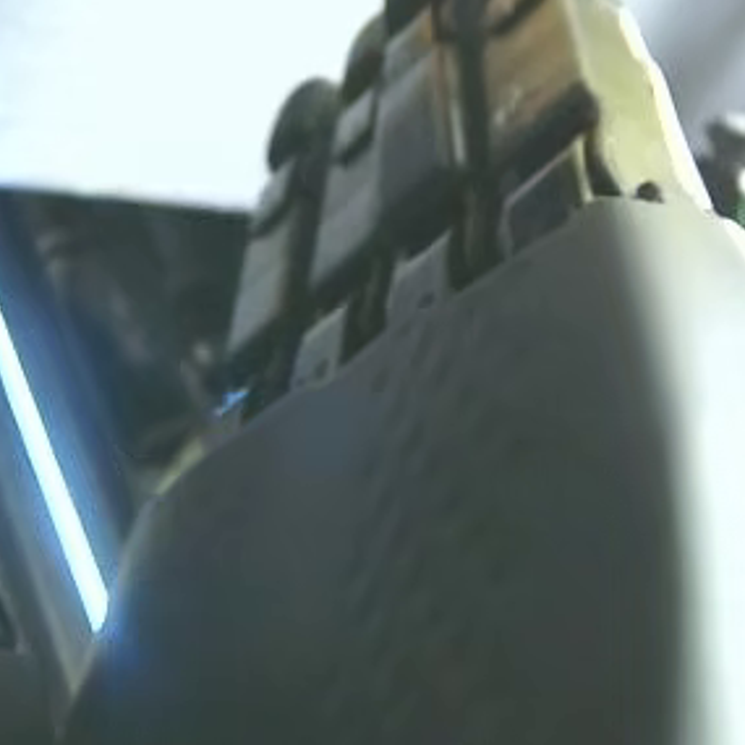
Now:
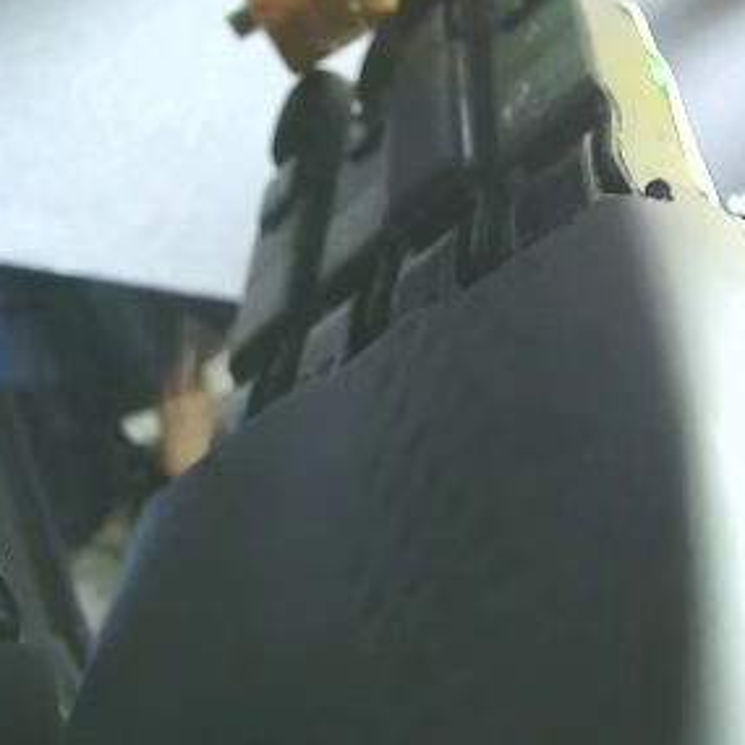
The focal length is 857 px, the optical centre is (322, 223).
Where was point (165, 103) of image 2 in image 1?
[164, 4]
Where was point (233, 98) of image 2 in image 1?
out of view
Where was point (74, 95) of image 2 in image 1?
[65, 2]
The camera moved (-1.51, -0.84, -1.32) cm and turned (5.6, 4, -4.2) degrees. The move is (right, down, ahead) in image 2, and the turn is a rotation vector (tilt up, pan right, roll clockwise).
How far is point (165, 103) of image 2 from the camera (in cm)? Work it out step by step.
In image 1: (164, 4)
Lens distortion: small
With the camera's turn undone = (164, 4) rotated by (-5.6, -4, 4.2) degrees = (119, 76)
Parallax in x = 119 - 165 = -46 px
Pixels from centre = 119 - 322 = -203 px
Depth = (focal length × move right - pixels from centre × move ahead) / parallax = (857 × (-1.51) - (-203) × (-1.32)) / (-46) = (-1294.07 - 267.96) / (-46) = -1562.03 / (-46) = 34.0 cm
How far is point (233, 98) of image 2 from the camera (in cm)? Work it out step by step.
In image 1: out of view, so can't triangulate
Estimated depth ≈ 35.3 cm
